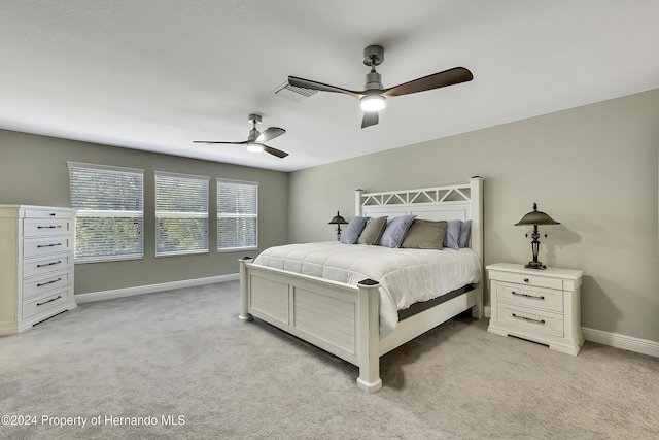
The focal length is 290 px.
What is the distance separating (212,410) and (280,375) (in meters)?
0.54

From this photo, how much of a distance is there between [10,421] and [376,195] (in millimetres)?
4327

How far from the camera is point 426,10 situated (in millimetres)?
1569

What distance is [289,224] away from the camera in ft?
21.9

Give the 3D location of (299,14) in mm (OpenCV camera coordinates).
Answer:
(-167, -1127, 1594)

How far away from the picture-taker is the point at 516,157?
3.32 meters

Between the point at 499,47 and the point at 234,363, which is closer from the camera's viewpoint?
the point at 499,47

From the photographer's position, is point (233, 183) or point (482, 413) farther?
point (233, 183)

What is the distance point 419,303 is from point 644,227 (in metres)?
2.13

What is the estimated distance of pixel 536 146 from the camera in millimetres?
3168

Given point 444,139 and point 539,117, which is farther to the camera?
point 444,139

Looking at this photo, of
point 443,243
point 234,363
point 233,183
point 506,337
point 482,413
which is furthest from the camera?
point 233,183

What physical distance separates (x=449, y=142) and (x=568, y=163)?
52.4 inches

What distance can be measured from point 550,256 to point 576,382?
1394 mm

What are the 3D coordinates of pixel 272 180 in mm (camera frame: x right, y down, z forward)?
(-1262, -864, 6402)

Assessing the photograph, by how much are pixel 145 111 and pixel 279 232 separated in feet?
12.8

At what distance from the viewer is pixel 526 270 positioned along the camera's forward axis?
2871mm

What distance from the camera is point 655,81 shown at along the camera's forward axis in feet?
7.86

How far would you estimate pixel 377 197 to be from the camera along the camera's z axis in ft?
15.6

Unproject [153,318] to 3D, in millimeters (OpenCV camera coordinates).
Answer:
(-2103, 1184, 3473)

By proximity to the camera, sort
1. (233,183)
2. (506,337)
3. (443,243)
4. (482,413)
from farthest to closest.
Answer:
(233,183) > (443,243) > (506,337) > (482,413)

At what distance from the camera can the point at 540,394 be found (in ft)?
6.43

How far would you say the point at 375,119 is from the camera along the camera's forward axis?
2.37 m
